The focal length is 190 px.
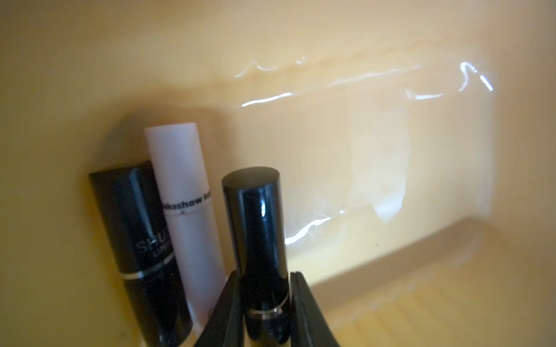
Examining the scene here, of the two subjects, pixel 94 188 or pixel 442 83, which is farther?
pixel 442 83

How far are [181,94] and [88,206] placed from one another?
0.196 ft

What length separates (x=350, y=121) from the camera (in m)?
0.105

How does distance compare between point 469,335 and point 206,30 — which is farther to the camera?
point 469,335

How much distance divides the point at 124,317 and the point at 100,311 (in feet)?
0.035

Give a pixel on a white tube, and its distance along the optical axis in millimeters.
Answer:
[180, 180], 74 millimeters

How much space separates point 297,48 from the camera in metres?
0.091

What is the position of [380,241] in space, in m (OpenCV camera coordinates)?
(0.070, 0.043, 0.128)

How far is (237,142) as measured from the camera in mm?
93

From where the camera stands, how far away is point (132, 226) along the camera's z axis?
73 millimetres

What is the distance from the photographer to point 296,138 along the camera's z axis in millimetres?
100

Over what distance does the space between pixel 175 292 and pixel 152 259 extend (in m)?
0.018

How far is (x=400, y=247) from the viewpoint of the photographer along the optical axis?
133mm

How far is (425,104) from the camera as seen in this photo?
114 millimetres

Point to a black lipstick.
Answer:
(258, 228)

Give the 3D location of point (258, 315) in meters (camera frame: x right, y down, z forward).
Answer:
(-0.006, 0.051, 0.074)

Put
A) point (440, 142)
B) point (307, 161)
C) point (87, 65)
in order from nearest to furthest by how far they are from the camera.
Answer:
point (87, 65) < point (307, 161) < point (440, 142)

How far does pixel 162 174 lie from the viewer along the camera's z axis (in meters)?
0.073

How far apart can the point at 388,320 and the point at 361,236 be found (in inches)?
2.09
